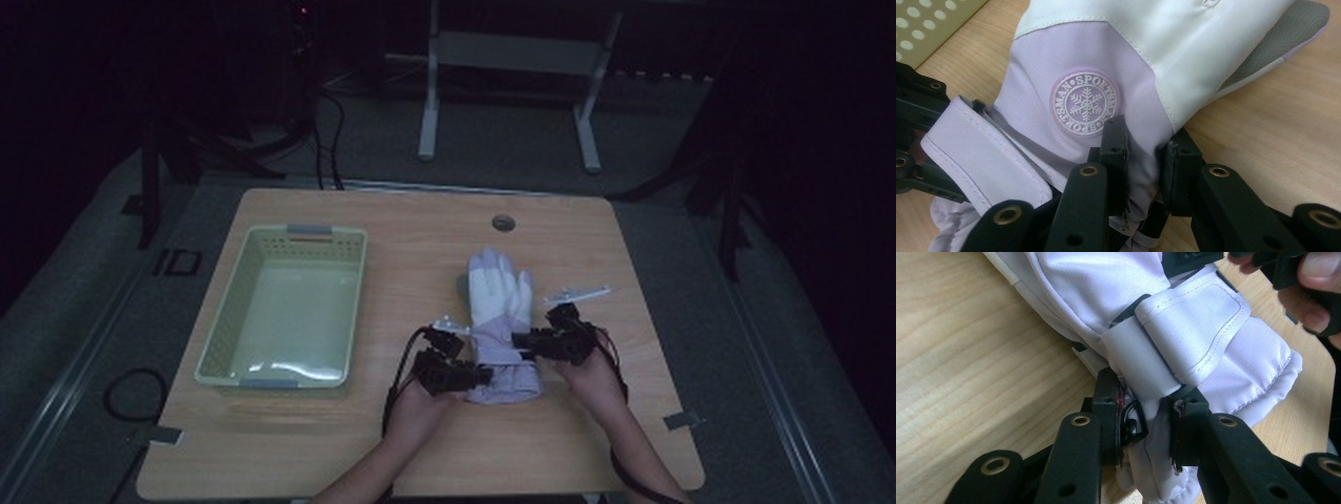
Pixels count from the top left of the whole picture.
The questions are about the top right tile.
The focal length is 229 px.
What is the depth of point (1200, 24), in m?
0.078
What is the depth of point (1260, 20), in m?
0.075
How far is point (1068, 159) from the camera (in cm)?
9.3
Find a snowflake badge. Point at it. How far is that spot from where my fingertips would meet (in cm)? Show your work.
Where the fingertips would meet: pixel (1135, 138), depth ≈ 11.2 cm
Snowflake badge: pixel (1085, 104), depth ≈ 8.9 cm
Forward = object depth - fingertip depth = 8.9 - 11.2 = -2.3 cm
Right of the fingertips ≈ -2.2 cm
Down from the fingertips ≈ -1.5 cm
Total distance = √(forward² + right² + down²) = √((-2.3)² + (-2.2)² + (-1.5)²) = 3.5 cm
